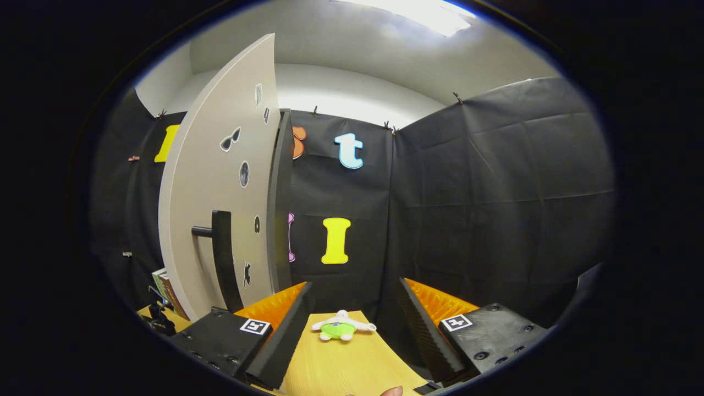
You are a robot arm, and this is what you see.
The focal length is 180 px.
Q1. distance from camera to pixel (324, 100)? (in centimeters)
A1. 106.9 cm

Q2. Need depth of pixel (289, 291) from the camera. (in centimeters)
A2. 12.0 cm

Q3. farther from camera: pixel (480, 204) than pixel (389, 137)? Reply YES or NO.
A3. NO

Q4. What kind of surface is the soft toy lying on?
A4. It is lying on a light, yellowish wooden surface.

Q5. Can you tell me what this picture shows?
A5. A fisheye view past two dark and orange gripper jaws shows a small white and green plush toy on a wooden surface, with a pale door-like panel on the left and black sheeting with colorful letters behind.

Q6. in the picture how much farther away pixel (404, 142) is than the door at pixel (220, 181)
(in centimeters)
A6. 86.0 cm

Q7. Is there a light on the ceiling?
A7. Yes, there is.

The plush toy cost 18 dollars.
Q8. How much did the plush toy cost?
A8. The plush toy cost 18 dollars.

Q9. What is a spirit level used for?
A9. A spirit level is used to check whether a surface is perfectly horizontal or vertical.

